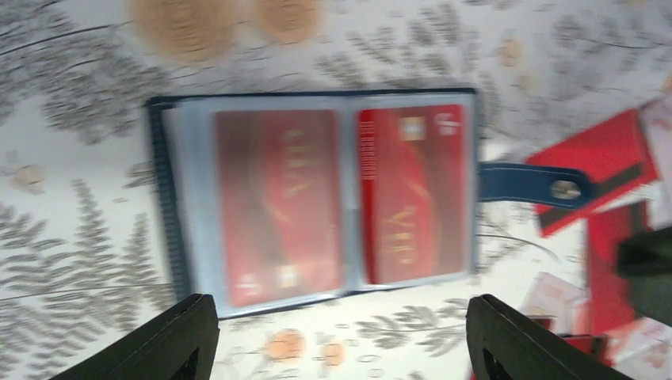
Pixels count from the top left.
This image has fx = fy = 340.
As seen from the camera, a string stretched from the red credit card at x=605, y=150 to the gripper would run in which direction, right or left?
left

Someone named the side of the red credit card at x=605, y=150 that the red VIP card at x=276, y=144 is on and got it wrong. Which side did they name, right or left?
right

